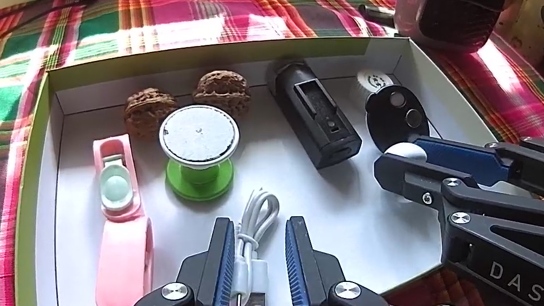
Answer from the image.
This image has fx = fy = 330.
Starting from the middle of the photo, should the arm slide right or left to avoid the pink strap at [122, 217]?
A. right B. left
A.
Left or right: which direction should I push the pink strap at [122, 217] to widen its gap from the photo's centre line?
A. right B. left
B.
